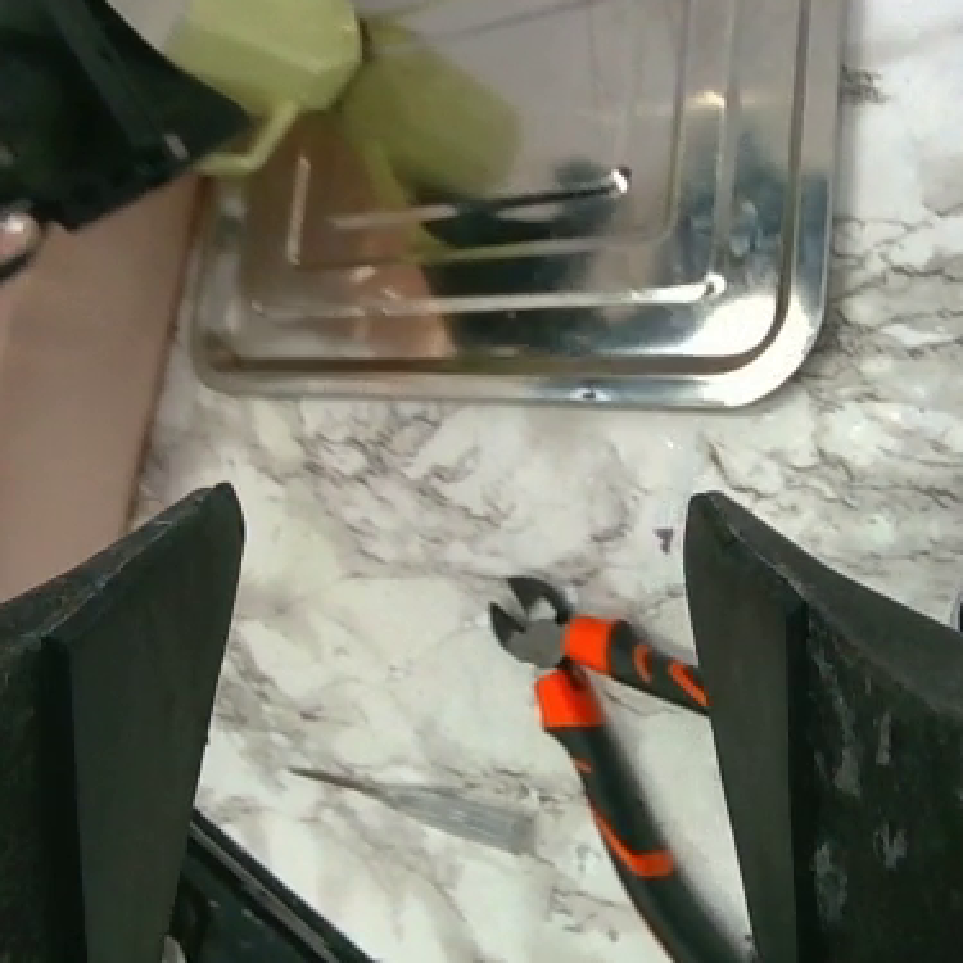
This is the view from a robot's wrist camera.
> Should the TCP slide left or right to align with the yellow mug at (x=227, y=3)?
left
> If the hand keeps moving straight where it points, how far until the fingertips are level with the yellow mug at (x=227, y=3)?
approximately 321 mm
